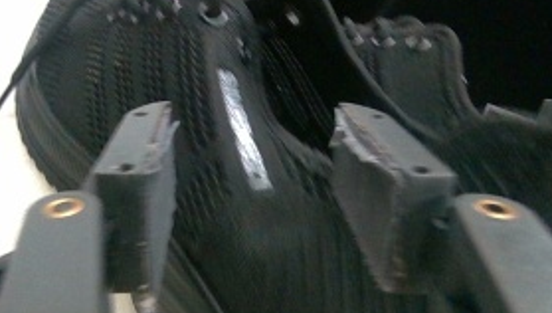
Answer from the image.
Can you see whether the spot at pixel 129,266 or the spot at pixel 52,272 is farther from the camera?
Answer: I'd go with the spot at pixel 129,266.
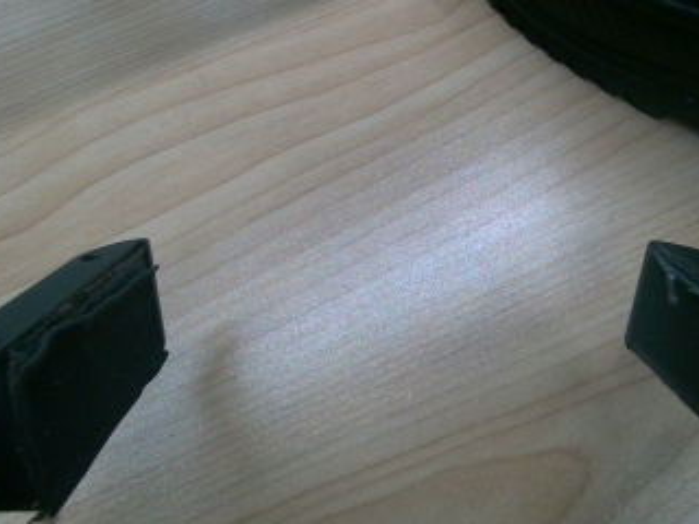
Can you see whether the spot at pixel 429,394 or the spot at pixel 324,193 is farther from the camera?
Answer: I'd go with the spot at pixel 324,193.
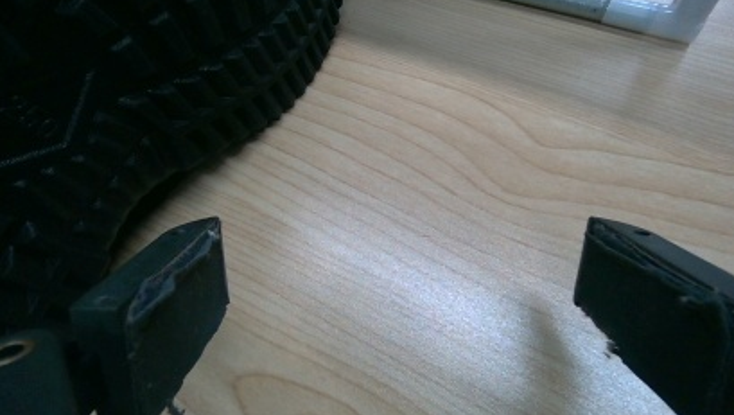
Can you see whether the spot at pixel 27,103 or the spot at pixel 230,336 is farther from the camera?
Answer: I'd go with the spot at pixel 230,336.
